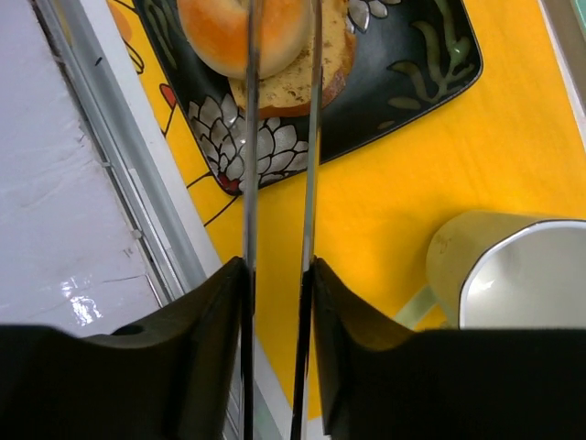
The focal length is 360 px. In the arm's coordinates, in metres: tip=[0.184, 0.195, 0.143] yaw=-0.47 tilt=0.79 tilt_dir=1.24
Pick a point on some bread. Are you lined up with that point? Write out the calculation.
Bread: pixel (284, 92)
Spot straight below the gripper: (309, 229)
Error right in the picture ≈ -0.014 m
Error up in the picture ≈ 0.094 m
Picture right, in the arm's axes = (cos(yaw), sin(yaw)) = (cos(-0.47), sin(-0.47)) = (0.892, -0.453)
Picture up, in the arm's axes = (-sin(yaw), cos(yaw)) = (0.453, 0.892)
Move = error right × picture right + error up × picture up = -0.014 × (0.892, -0.453) + 0.094 × (0.453, 0.892) = (0.030, 0.090) m
New position = tip + move = (0.184, 0.195) + (0.030, 0.090) = (0.214, 0.285) m
Length of the move = √(0.030² + 0.090²) = 0.095 m
Lined up (within 0.02 m)? 0.095 ≥ 0.02, so no
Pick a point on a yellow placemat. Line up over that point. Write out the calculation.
Yellow placemat: pixel (501, 148)
Spot straight below the gripper: (309, 229)
Error right in the picture ≈ 0.132 m
Error up in the picture ≈ 0.059 m
Picture right, in the arm's axes = (cos(yaw), sin(yaw)) = (cos(-0.47), sin(-0.47)) = (0.892, -0.453)
Picture up, in the arm's axes = (-sin(yaw), cos(yaw)) = (0.453, 0.892)
Move = error right × picture right + error up × picture up = 0.132 × (0.892, -0.453) + 0.059 × (0.453, 0.892) = (0.144, -0.007) m
New position = tip + move = (0.184, 0.195) + (0.144, -0.007) = (0.328, 0.188) m
Length of the move = √(0.144² + (-0.007)²) = 0.144 m
Already lined up (within 0.02 m)? 0.144 ≥ 0.02, so no
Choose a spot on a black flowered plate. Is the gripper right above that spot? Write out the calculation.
Black flowered plate: pixel (417, 54)
Spot straight below the gripper: (309, 229)
Error right in the picture ≈ 0.073 m
Error up in the picture ≈ 0.120 m
Picture right, in the arm's axes = (cos(yaw), sin(yaw)) = (cos(-0.47), sin(-0.47)) = (0.892, -0.453)
Picture up, in the arm's axes = (-sin(yaw), cos(yaw)) = (0.453, 0.892)
Move = error right × picture right + error up × picture up = 0.073 × (0.892, -0.453) + 0.120 × (0.453, 0.892) = (0.119, 0.074) m
New position = tip + move = (0.184, 0.195) + (0.119, 0.074) = (0.303, 0.269) m
Length of the move = √(0.119² + 0.074²) = 0.140 m
Lined up (within 0.02 m)? 0.140 ≥ 0.02, so no
